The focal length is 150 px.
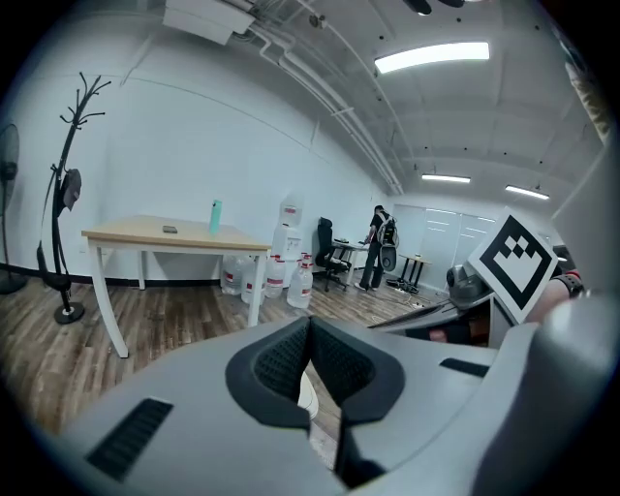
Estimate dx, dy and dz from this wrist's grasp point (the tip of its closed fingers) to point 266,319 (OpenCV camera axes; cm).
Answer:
(-49.2, 73.2, 130.5)

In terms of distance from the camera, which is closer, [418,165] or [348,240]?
[348,240]

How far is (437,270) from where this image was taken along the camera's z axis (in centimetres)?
457.6

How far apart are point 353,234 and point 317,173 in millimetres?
2162

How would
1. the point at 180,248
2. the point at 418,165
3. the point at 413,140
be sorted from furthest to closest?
the point at 418,165, the point at 413,140, the point at 180,248

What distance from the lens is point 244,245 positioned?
858mm

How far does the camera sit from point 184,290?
4.643ft

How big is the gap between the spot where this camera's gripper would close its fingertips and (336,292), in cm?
275.4

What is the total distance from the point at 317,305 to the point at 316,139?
2.973 meters

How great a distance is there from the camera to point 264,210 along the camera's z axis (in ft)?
7.037

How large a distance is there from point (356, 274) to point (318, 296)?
8.280 feet

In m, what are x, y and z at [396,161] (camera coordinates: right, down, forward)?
(2.953, -2.945, 4.428)

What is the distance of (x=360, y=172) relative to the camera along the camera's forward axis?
400.8 centimetres

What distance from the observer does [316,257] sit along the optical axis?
9.843 ft

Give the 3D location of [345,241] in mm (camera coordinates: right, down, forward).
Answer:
(813, -68, 3675)

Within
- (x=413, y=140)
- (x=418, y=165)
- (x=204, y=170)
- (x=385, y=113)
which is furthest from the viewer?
(x=418, y=165)

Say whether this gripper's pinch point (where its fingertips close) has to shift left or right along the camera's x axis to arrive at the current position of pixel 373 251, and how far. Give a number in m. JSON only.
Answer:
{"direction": "right", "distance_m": 1.390}

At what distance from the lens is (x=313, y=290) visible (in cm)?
255.6

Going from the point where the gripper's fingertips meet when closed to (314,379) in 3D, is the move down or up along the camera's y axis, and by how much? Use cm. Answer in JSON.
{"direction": "down", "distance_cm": 91.5}

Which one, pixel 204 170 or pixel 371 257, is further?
pixel 371 257

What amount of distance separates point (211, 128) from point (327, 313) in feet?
9.188

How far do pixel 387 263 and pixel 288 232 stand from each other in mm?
2503

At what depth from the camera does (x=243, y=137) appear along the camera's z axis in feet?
5.394

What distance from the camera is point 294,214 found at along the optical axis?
2.194m

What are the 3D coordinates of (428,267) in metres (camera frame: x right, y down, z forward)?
(4.428, 0.903, 4.804)

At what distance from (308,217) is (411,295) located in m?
3.259

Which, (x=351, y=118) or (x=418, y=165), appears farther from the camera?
(x=418, y=165)
